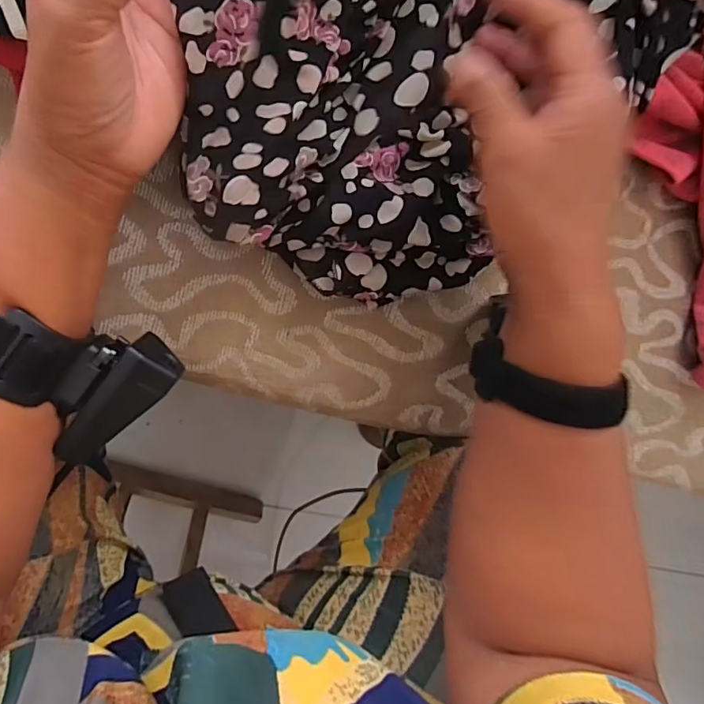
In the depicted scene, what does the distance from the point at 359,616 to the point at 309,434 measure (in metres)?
0.449

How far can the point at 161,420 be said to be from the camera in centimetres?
75.9

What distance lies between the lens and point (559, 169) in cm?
23.4

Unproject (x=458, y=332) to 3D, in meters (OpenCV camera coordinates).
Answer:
(0.068, -0.018, 0.373)

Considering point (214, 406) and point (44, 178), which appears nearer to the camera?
point (44, 178)

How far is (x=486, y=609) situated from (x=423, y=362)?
0.474 feet

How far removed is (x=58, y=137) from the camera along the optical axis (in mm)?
173

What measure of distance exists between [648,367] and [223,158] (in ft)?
1.156

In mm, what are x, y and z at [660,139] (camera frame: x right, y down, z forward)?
(214, -157, 382)

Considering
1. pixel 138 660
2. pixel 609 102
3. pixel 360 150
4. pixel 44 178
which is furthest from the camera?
pixel 138 660

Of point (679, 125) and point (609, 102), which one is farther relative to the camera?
point (679, 125)

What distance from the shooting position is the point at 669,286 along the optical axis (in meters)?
0.415

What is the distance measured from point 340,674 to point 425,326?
0.207 meters

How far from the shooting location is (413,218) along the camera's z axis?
28.7cm

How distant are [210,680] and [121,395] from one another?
0.139 m

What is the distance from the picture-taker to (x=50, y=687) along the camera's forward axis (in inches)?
9.03

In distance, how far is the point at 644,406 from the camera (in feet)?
1.431

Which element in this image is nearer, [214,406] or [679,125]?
[679,125]

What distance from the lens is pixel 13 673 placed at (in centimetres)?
23.7

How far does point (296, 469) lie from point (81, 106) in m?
0.740

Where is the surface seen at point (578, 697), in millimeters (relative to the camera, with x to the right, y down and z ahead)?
(95, 150, 280)

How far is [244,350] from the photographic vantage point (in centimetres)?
33.9

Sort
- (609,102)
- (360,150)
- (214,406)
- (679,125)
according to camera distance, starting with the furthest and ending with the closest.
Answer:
(214,406)
(679,125)
(360,150)
(609,102)
